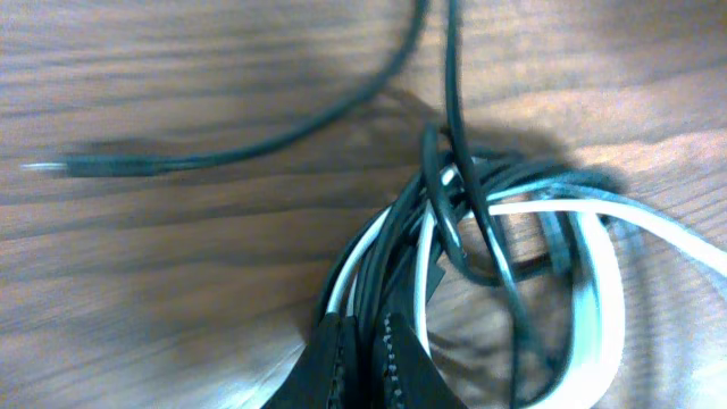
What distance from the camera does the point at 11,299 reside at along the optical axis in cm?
10.6

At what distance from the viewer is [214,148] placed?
12.2cm

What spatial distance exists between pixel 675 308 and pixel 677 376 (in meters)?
0.028

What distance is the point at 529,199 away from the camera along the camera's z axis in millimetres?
136

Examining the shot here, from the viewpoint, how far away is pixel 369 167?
5.22 inches

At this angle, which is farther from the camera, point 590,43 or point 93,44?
point 590,43

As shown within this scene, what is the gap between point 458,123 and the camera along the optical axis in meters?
0.138

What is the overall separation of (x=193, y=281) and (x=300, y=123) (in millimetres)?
63

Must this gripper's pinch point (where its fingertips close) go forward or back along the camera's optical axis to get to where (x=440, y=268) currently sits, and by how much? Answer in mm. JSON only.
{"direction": "forward", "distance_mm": 29}

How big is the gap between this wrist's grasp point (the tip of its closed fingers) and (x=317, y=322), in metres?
0.031

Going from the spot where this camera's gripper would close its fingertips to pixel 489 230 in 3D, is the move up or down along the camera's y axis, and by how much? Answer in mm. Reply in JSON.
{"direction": "up", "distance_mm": 25}

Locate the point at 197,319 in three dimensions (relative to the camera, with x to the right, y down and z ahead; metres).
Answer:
(-0.053, 0.036, 0.116)

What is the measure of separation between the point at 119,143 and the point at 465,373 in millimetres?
140

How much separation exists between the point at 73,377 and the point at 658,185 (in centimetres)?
22.9

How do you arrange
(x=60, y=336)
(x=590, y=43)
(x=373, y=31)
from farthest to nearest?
(x=590, y=43)
(x=373, y=31)
(x=60, y=336)

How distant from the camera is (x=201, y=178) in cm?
12.0

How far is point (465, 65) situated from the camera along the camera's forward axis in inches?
5.71

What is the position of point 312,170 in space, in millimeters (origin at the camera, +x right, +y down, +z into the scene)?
(-18, -12, 128)

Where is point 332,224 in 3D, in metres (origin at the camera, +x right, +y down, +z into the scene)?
(-0.012, 0.007, 0.128)

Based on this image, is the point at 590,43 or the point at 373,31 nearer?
the point at 373,31

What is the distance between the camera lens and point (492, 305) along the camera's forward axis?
13.7 centimetres

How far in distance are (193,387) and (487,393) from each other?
0.331 ft

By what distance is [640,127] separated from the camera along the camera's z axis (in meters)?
0.162

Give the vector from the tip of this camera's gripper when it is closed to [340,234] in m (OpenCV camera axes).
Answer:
(-0.008, -0.023, 0.033)

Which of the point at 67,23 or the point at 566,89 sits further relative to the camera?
the point at 566,89

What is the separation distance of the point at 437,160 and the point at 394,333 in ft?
0.209

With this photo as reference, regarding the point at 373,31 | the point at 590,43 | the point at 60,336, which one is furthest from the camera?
the point at 590,43
